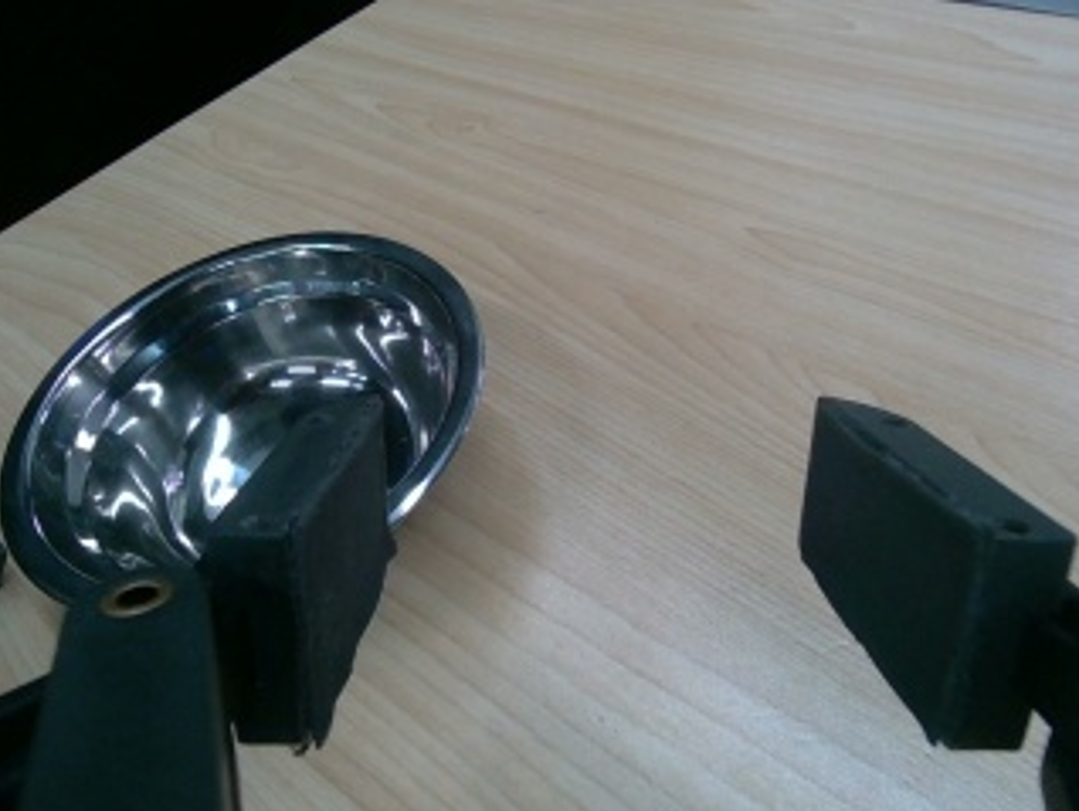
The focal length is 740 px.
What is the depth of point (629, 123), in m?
0.35
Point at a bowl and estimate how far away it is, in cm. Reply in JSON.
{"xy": [300, 320], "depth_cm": 24.8}
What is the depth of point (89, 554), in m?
0.18
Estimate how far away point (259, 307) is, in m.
0.25
